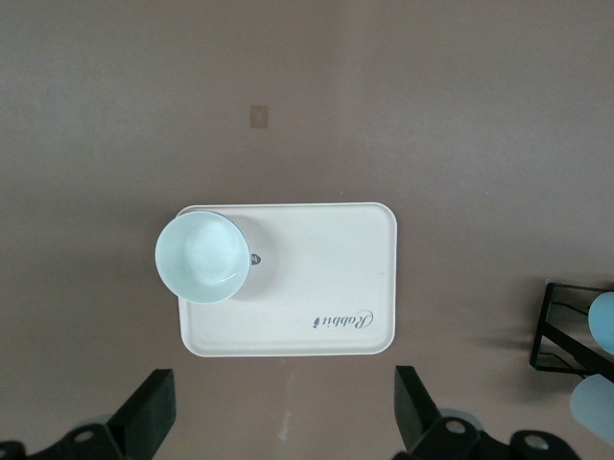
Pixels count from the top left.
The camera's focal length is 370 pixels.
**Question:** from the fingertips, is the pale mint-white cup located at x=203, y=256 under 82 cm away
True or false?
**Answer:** True

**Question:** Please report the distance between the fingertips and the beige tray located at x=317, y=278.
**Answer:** roughly 36.1 cm

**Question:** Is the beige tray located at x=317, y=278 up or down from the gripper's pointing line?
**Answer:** Down

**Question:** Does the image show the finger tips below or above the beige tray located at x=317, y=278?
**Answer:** Below

